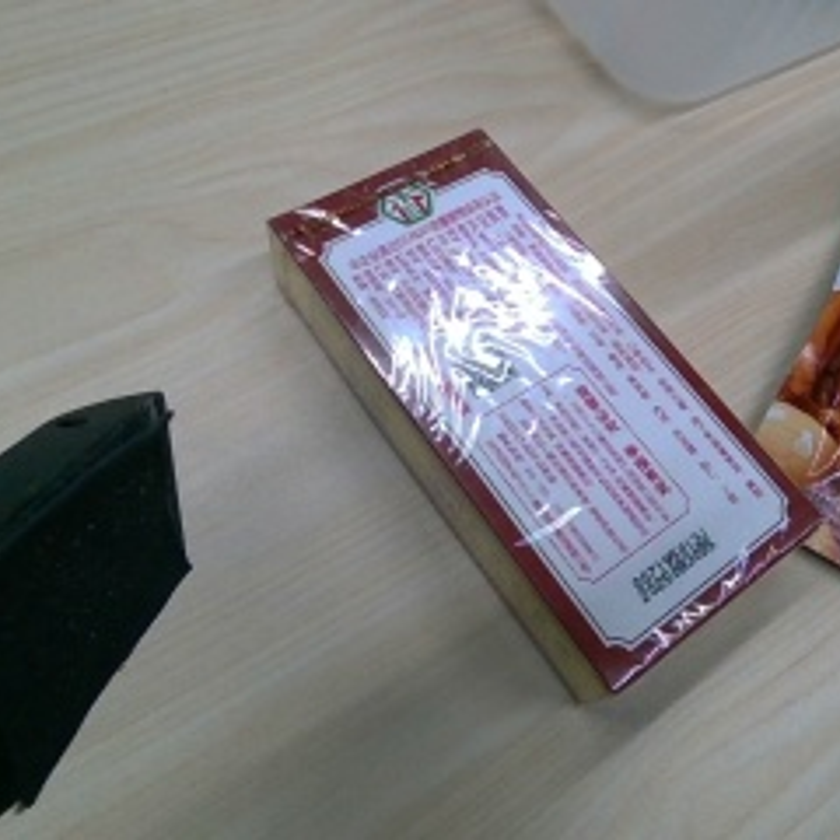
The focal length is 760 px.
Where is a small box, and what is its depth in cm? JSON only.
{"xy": [544, 411], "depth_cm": 15.4}
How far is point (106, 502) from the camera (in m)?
0.077
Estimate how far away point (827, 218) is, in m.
0.219
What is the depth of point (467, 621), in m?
0.157
